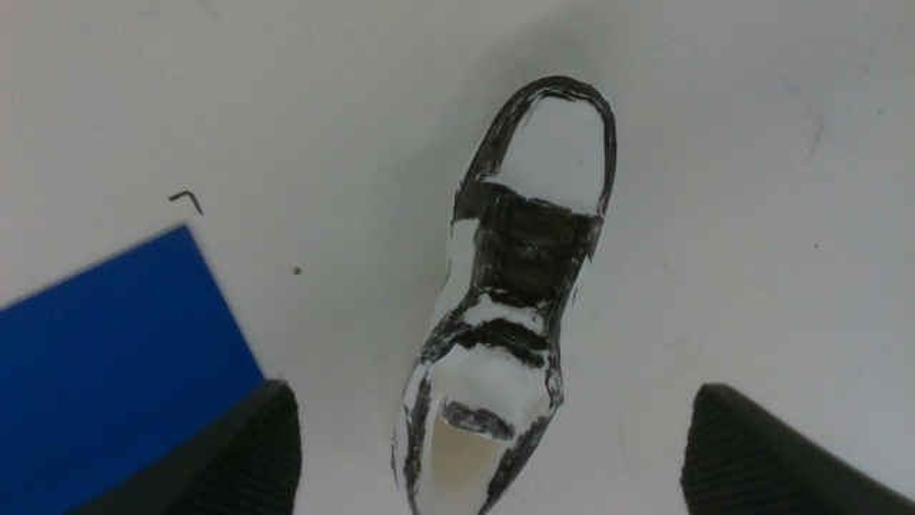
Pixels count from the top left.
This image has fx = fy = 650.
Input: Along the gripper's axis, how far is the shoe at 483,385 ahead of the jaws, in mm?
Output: Roughly 70 millimeters.
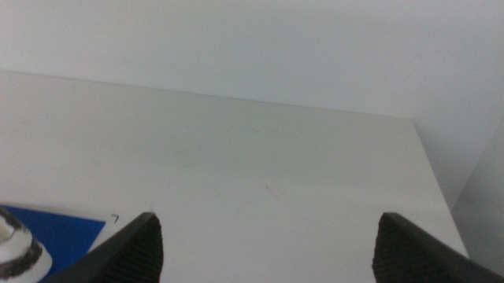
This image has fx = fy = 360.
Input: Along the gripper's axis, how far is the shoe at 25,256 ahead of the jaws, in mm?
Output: Roughly 145 millimeters.
